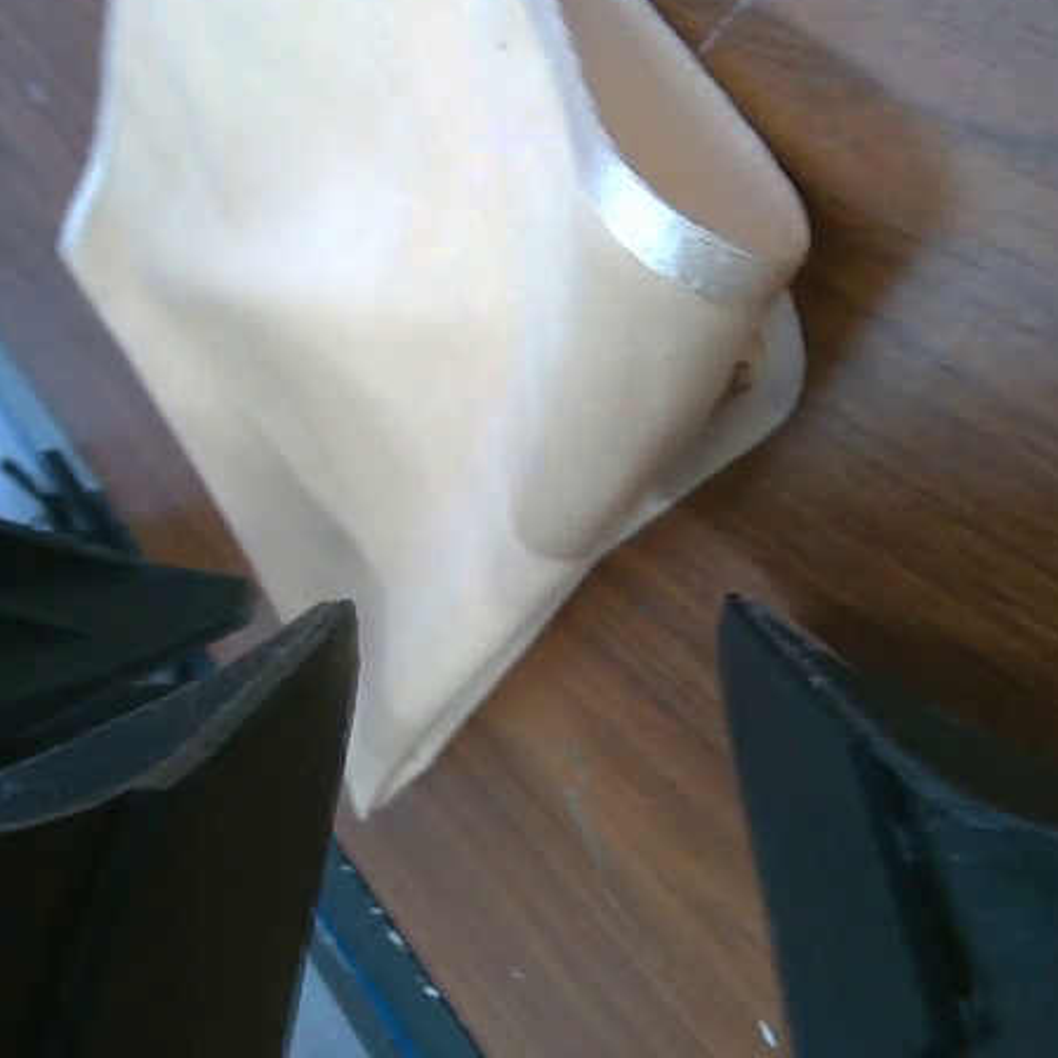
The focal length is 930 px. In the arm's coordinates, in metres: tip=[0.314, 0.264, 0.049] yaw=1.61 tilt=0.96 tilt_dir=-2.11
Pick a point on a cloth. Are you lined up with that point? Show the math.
Cloth: at (427, 234)
Where the gripper would land if lowered straight down: (691, 551)
Gap right in the image ≈ -0.077 m
Gap up in the image ≈ 0.050 m
Image right, in the arm's axes = (cos(yaw), sin(yaw)) = (cos(1.61), sin(1.61)) = (-0.039, 0.999)
Image up, in the arm's axes = (-sin(yaw), cos(yaw)) = (-0.999, -0.039)
Move = gap right × image right + gap up × image up = -0.077 × (-0.039, 0.999) + 0.050 × (-0.999, -0.039) = (-0.047, -0.079) m
New position = tip + move = (0.314, 0.264) + (-0.047, -0.079) = (0.267, 0.185) m
Length of the move = √((-0.047)² + (-0.079)²) = 0.092 m
Lined up (within 0.02 m)? 0.092 ≥ 0.02, so no
